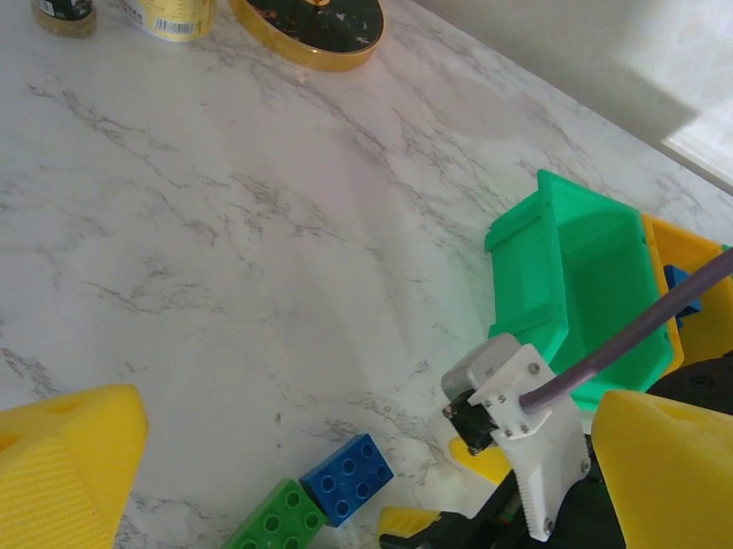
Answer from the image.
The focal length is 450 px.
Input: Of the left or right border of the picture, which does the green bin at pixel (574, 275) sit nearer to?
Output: right
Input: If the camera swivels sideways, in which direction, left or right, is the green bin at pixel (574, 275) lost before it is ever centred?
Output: left
